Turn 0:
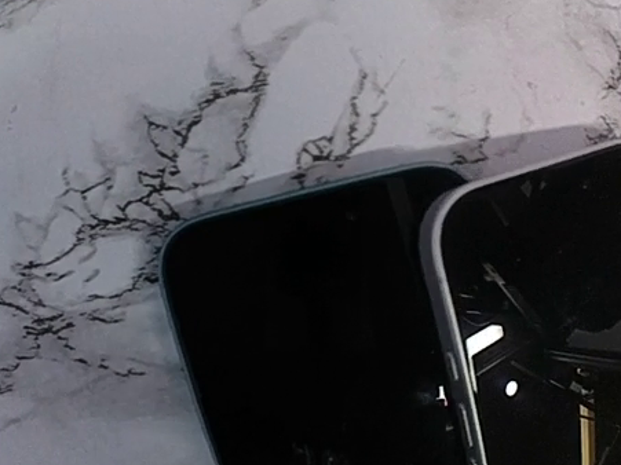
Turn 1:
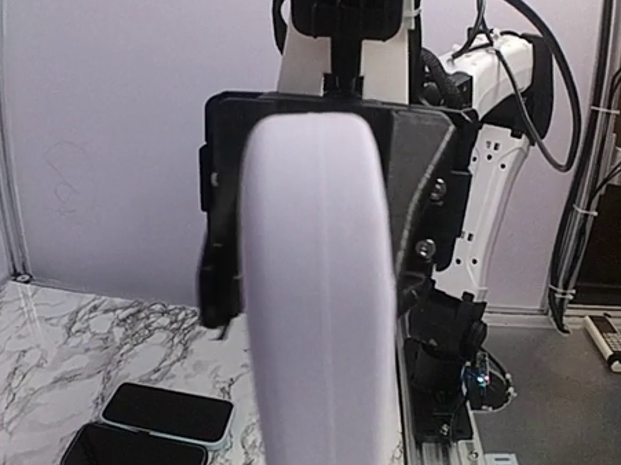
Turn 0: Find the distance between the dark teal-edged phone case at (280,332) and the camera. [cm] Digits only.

9.4

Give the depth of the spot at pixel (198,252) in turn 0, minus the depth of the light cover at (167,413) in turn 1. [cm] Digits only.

-38.9

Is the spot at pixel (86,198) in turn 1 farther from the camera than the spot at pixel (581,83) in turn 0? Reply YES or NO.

YES

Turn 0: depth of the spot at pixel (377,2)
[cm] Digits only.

10.4

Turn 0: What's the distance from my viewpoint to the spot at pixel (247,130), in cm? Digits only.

10.3

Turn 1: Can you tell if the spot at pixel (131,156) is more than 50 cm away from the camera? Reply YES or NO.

YES

